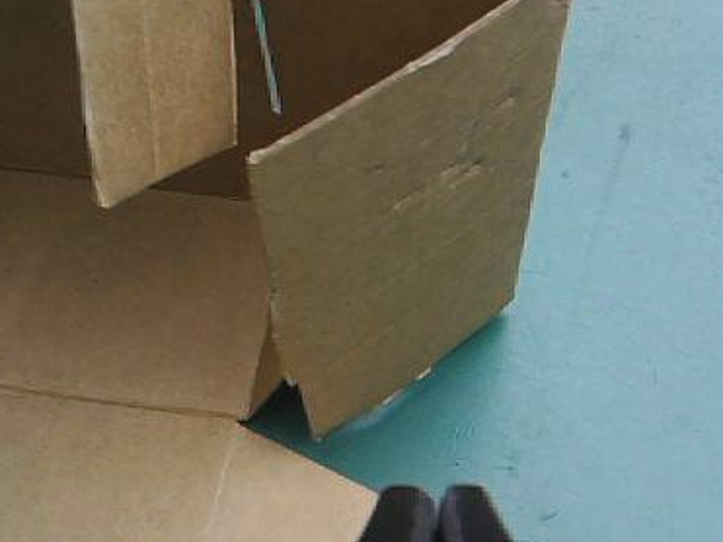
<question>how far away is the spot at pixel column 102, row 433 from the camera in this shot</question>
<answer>around 14.5 inches</answer>
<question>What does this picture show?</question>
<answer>It shows an open brown cardboard box with its flaps spread out on a blue-green surface, with the dark tips of a gripper at the bottom edge.</answer>
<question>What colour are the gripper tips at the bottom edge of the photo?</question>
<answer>The gripper tips are dark, close to black.</answer>
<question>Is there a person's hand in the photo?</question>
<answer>No, there isn't.</answer>
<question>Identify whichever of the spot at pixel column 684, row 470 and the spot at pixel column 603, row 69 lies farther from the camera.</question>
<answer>the spot at pixel column 603, row 69</answer>
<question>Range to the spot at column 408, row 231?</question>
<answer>around 11.4 inches</answer>
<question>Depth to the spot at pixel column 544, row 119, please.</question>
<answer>around 11.6 inches</answer>
